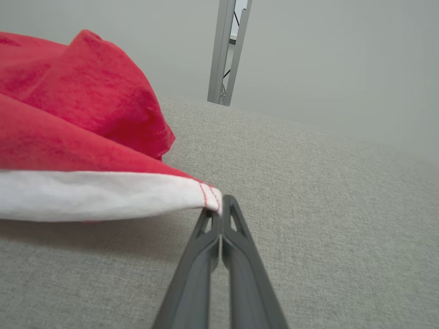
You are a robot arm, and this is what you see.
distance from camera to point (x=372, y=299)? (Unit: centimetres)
About 14 cm.
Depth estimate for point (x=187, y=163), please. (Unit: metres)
About 0.21 m.
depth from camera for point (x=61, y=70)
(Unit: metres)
About 0.12 m.
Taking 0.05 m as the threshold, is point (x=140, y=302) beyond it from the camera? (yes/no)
Yes.
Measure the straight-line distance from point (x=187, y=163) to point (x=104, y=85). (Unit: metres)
About 0.10 m.
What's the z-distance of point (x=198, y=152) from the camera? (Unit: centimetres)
About 22 cm.
